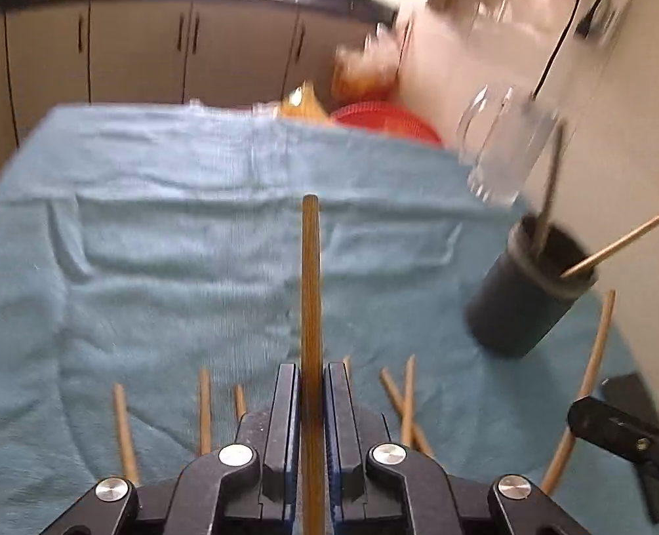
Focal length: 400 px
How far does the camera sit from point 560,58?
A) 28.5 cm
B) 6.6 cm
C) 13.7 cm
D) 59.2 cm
D
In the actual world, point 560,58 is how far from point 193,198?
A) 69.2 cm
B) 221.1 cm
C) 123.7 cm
A
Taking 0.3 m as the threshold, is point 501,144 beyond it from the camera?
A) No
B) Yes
B
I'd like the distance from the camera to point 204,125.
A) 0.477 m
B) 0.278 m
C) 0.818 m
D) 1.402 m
A
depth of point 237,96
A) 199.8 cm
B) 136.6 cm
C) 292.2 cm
B
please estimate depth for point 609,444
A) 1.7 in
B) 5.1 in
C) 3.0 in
B
